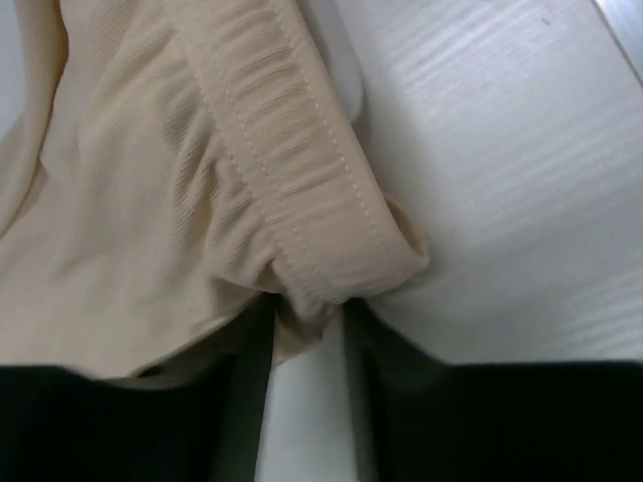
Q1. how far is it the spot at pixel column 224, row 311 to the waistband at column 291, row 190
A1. 5.9 cm

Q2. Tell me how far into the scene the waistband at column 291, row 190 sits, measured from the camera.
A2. 11.7 cm

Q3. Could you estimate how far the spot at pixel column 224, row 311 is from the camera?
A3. 14.9 cm

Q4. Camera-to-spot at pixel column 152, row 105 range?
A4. 13.5 cm

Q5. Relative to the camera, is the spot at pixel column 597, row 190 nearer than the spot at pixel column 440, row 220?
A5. yes

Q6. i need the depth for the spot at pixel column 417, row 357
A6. 8.0 cm

